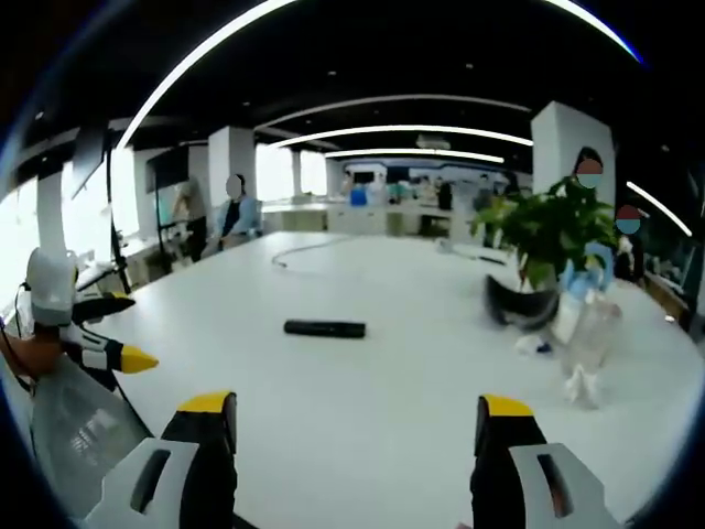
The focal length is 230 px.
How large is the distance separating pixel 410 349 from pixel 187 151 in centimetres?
223.0

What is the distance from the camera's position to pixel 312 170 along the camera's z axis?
5249 millimetres

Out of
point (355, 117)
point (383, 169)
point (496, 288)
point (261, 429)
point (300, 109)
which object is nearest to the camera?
point (261, 429)

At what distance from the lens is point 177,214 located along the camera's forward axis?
192.4 centimetres

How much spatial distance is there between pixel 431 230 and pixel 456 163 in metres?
2.347

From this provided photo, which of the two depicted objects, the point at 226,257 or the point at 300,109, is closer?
the point at 226,257

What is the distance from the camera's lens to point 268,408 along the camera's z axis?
0.250 metres

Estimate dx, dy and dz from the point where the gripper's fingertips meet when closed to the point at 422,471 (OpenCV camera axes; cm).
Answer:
(5.6, 13.2, 4.3)

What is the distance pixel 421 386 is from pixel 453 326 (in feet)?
0.558

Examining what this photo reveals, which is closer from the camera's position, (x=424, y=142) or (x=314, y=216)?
(x=314, y=216)

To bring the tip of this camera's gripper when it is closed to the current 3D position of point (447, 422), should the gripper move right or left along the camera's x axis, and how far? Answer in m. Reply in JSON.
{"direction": "right", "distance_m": 0.098}

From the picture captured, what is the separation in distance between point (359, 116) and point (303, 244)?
4.214 meters

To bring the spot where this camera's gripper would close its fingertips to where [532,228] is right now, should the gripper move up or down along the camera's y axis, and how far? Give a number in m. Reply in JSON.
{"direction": "up", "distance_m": 0.170}

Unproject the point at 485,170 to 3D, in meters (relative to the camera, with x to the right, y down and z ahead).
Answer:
(3.098, -2.719, 4.440)

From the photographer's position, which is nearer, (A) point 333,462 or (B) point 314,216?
(A) point 333,462

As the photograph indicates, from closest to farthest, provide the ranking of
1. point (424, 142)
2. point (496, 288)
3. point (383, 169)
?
point (496, 288)
point (424, 142)
point (383, 169)

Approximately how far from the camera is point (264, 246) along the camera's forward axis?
1048 millimetres

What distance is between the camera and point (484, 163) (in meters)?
4.397

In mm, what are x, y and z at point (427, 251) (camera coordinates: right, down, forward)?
(295, -132, 906)

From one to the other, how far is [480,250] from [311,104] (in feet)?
13.088

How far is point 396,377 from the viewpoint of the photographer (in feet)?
0.998

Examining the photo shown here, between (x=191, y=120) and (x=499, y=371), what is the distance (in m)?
4.865

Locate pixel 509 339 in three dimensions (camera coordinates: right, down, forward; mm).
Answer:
(286, 103, 355)

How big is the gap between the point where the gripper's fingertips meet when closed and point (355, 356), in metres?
0.228

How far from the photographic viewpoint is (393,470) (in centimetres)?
17.6

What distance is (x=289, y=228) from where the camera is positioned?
3283 mm

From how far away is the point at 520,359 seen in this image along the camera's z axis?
0.304 metres
